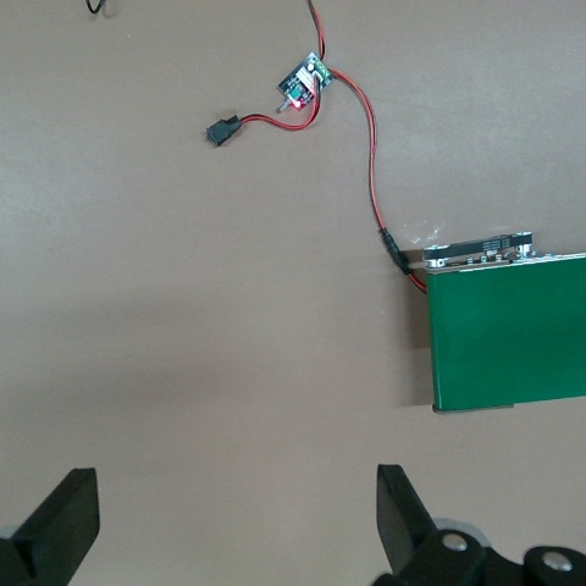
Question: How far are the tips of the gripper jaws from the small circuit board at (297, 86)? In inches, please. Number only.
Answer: 17.5

